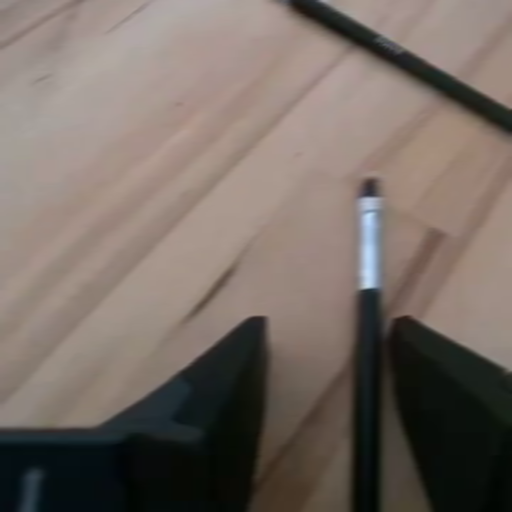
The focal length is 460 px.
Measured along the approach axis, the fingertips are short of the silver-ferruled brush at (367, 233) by one inch.
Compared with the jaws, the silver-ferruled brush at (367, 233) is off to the right.
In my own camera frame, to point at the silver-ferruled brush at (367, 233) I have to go up.
